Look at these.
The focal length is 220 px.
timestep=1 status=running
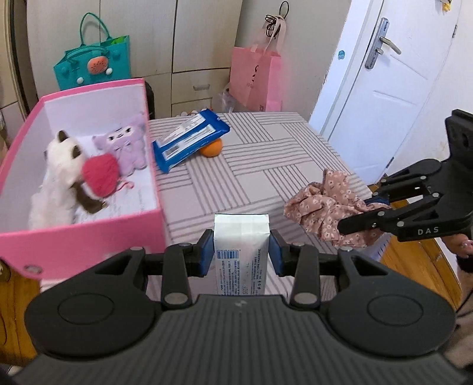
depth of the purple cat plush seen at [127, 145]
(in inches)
12.6 in
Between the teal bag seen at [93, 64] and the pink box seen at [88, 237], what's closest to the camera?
The pink box
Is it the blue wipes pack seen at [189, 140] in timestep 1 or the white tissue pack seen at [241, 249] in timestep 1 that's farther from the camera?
The blue wipes pack
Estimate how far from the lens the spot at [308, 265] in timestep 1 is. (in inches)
3.3 in
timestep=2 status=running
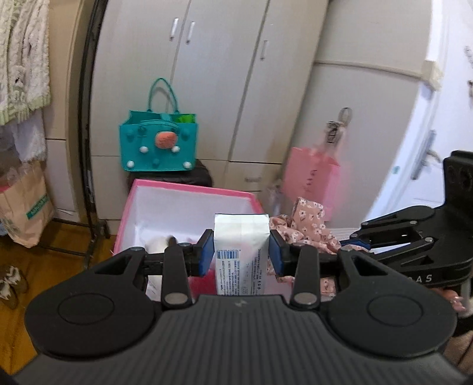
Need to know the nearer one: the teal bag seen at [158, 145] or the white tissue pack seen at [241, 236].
The white tissue pack
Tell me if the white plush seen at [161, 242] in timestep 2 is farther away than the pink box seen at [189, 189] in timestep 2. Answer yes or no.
No
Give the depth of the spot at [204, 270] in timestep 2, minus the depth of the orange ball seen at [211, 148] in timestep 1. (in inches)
-10.3 in
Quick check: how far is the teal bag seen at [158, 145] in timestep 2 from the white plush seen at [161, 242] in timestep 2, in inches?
21.9 in
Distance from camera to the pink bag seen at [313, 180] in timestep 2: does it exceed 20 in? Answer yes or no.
Yes
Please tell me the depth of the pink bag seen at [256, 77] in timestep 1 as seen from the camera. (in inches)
34.2 in
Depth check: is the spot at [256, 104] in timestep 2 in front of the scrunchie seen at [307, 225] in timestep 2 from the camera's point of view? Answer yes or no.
No
